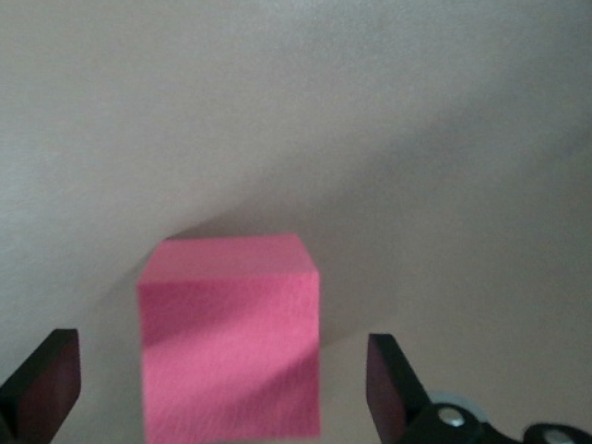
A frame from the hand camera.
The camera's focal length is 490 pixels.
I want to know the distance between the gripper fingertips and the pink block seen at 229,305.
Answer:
~1.9 cm
